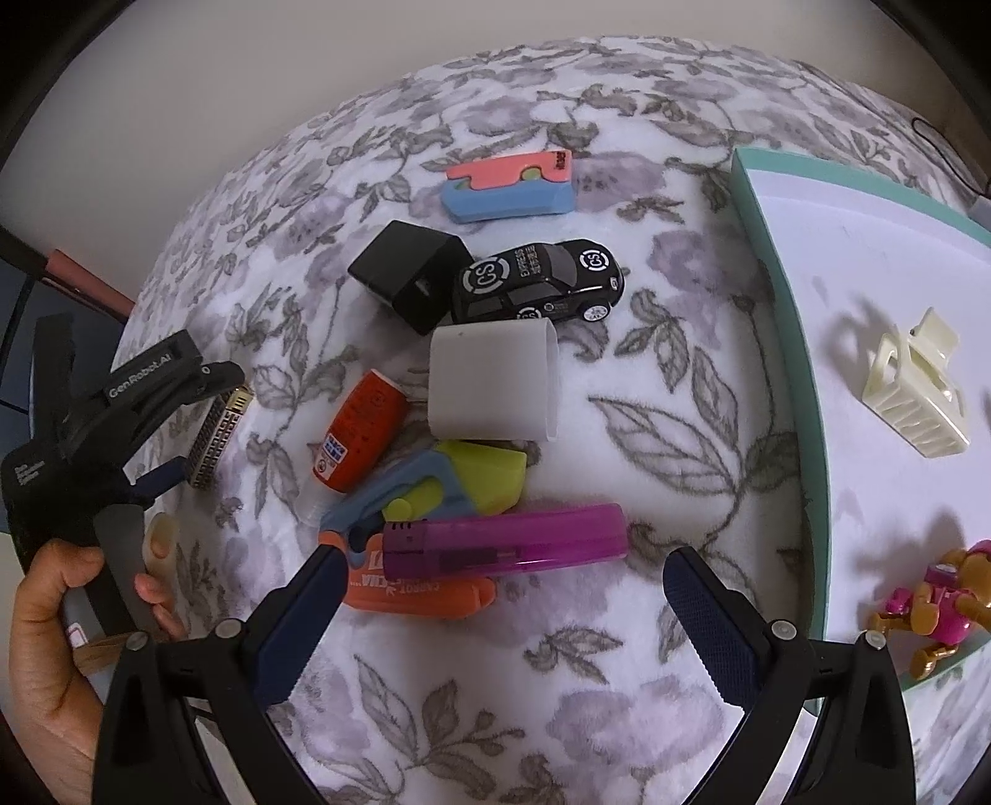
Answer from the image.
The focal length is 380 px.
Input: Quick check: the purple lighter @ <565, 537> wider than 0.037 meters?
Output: No
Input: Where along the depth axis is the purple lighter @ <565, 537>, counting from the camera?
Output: ~11.7 centimeters
